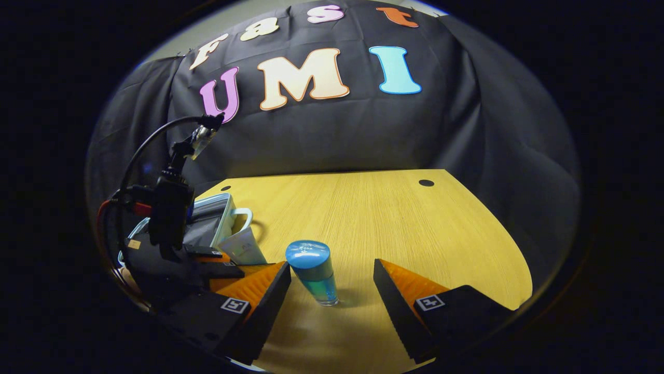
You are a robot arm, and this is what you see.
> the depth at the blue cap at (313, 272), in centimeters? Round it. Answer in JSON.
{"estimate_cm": 12}
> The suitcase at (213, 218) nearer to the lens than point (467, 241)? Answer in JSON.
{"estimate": false}
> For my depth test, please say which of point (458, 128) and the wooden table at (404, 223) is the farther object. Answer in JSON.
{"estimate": "point (458, 128)"}
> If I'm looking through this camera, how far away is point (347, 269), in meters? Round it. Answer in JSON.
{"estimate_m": 0.26}
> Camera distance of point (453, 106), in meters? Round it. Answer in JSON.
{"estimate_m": 0.47}
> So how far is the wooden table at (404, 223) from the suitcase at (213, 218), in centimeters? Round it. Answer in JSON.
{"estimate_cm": 54}
